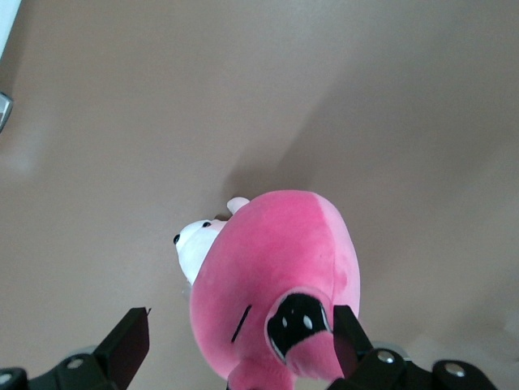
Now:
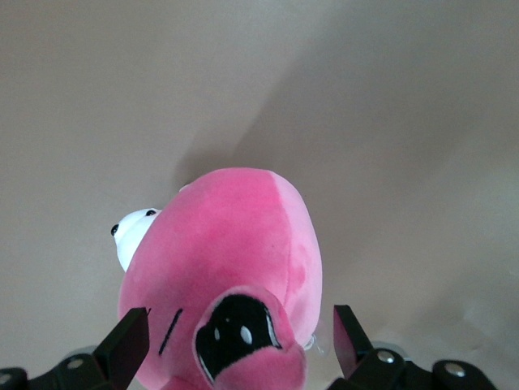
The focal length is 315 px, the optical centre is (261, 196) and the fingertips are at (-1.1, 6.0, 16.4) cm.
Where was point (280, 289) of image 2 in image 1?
[328, 290]
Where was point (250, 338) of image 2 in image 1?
[311, 325]
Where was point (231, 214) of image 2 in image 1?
[286, 230]
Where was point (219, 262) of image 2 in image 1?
[279, 269]
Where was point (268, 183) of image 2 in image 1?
[314, 203]
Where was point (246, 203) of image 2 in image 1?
[297, 221]
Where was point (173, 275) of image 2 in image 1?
[243, 279]
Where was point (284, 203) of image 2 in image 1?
[327, 220]
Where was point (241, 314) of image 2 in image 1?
[302, 307]
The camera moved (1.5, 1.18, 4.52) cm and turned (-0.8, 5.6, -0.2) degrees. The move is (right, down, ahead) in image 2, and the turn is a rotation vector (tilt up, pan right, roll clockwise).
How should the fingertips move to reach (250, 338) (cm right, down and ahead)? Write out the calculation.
In image 1: (311, 325)
Lens distortion: small
Corrected for the turn = (311, 325) rotated by (0.8, -5.6, 0.2) degrees = (279, 319)
Shift in x = 279 - 250 = 29 px
Pixels from centre = 279 - 261 = 18 px
Depth = (focal length × move right - pixels from centre × move ahead) / shift = (315 × 1.5 - 18 × 4.52) / 29 = (472.5 - 81.36) / 29 = 391.14 / 29 = 13.5 cm
Right of the camera = (x - centre x) × depth / focal length = (250 - 261) × 13.5 / 315 = -0.5 cm
Down from the camera = (y - centre y) × depth / focal length = (338 - 196) × 13.5 / 315 = 6.1 cm
Offset = (right, down, depth) - fingertips = (-0.5, 6.1, 13.5) - (-1.1, 6.0, 16.4) = (0.6, 0.1, -2.9) cm
Between the fingers? maybe
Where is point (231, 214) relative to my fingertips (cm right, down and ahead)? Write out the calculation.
In image 1: (286, 230)
Lens distortion: small
Corrected for the turn = (286, 230) rotated by (0.8, -5.6, 0.2) degrees = (255, 225)
Shift in x = 255 - 231 = 24 px
Pixels from centre = 255 - 261 = -6 px
Depth = (focal length × move right - pixels from centre × move ahead) / shift = (315 × 1.5 - (-6) × 4.52) / 24 = (472.5 - (-27.12)) / 24 = 499.62 / 24 = 20.8 cm
Right of the camera = (x - centre x) × depth / focal length = (231 - 261) × 20.8 / 315 = -2.0 cm
Down from the camera = (y - centre y) × depth / focal length = (214 - 196) × 20.8 / 315 = 1.2 cm
Offset = (right, down, depth) - fingertips = (-2.0, 1.2, 20.8) - (-1.1, 6.0, 16.4) = (-0.9, -4.8, 4.4) cm
Between the fingers? no
